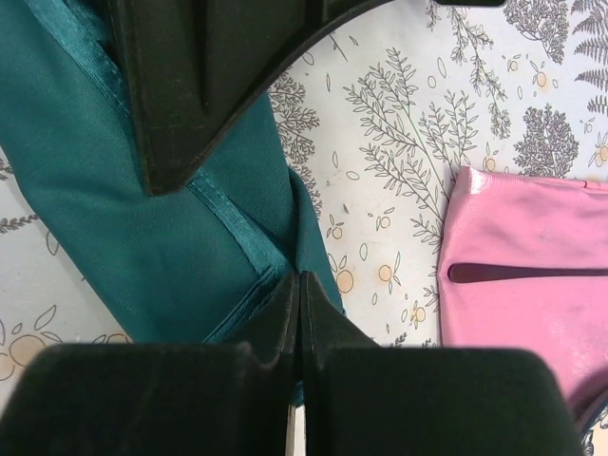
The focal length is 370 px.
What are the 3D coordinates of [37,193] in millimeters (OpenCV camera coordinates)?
(-92, -13, 128)

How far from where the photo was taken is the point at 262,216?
0.151m

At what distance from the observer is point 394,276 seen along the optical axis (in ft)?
0.648

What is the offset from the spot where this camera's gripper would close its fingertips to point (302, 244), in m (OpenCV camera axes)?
(0.001, -0.014, 0.003)

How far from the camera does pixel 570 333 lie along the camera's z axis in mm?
248

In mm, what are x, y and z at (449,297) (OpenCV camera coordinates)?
(81, 37, 207)

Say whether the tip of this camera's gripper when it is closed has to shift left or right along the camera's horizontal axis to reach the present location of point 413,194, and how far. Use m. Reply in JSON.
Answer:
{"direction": "right", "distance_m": 0.060}

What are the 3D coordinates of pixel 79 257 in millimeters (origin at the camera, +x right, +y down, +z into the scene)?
(-83, 9, 136)

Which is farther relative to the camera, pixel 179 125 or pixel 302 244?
pixel 302 244

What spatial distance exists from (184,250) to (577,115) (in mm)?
272

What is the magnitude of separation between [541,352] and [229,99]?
242mm

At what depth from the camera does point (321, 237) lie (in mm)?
166

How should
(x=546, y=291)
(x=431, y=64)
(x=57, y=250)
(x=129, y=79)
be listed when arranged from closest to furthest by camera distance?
(x=129, y=79) < (x=57, y=250) < (x=431, y=64) < (x=546, y=291)

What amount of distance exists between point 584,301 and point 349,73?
0.225 metres

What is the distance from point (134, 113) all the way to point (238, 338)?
7.7 cm

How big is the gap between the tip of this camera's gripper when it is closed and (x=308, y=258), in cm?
1.0

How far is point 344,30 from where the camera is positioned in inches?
7.12

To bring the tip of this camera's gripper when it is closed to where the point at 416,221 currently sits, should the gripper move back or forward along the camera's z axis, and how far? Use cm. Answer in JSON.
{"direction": "forward", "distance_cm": 5.3}

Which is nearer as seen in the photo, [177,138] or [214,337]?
[177,138]

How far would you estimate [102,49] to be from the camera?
0.118 meters

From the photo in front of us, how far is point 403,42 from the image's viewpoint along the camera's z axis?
19.5 centimetres

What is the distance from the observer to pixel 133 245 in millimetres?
137

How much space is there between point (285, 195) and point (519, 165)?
16.4cm

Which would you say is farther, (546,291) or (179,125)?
(546,291)

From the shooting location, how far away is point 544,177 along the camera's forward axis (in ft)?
0.753

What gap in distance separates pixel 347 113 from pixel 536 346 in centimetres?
19.0

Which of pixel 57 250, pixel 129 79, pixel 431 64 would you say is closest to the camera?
pixel 129 79
